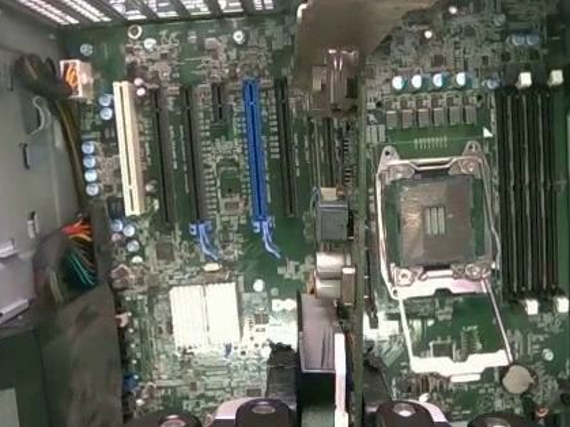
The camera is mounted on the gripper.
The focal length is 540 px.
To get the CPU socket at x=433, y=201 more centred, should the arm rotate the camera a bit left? no
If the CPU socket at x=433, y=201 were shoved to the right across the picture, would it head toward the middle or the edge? the edge
